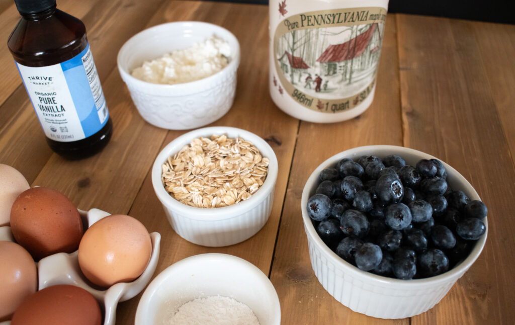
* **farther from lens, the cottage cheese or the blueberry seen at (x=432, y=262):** The cottage cheese.
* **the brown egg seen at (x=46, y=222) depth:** 15 inches.
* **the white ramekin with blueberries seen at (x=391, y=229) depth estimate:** 14 inches.
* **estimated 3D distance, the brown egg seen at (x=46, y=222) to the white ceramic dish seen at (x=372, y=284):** 8 inches.
